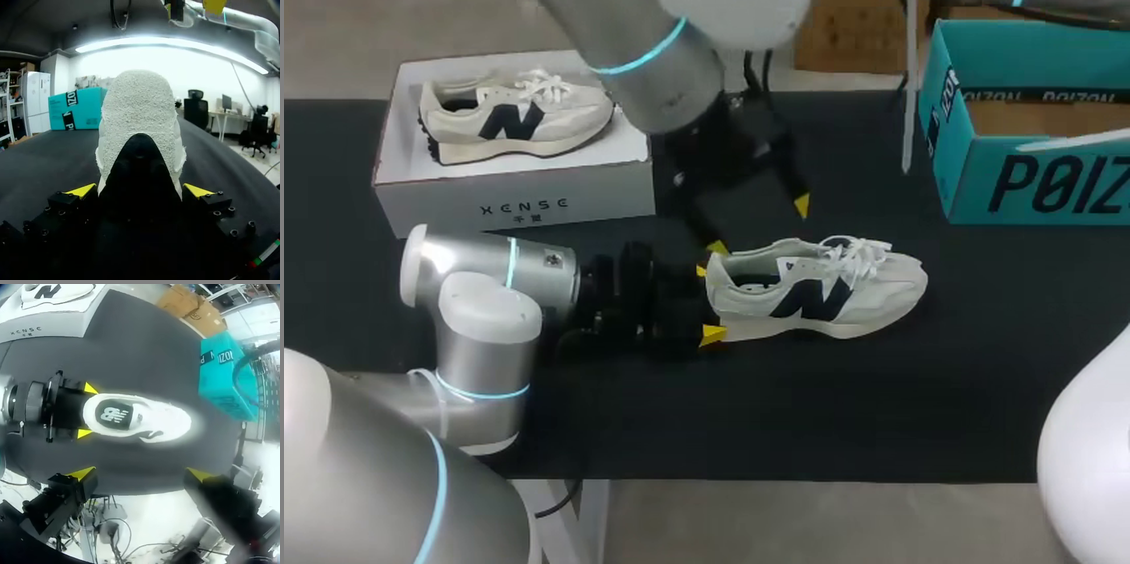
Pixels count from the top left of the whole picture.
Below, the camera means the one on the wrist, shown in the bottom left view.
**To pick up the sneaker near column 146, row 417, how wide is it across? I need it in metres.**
Roughly 0.078 m.

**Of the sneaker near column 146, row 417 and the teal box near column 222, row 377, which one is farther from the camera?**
The teal box.

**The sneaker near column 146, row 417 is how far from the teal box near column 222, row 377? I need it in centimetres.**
Roughly 30.6 cm.

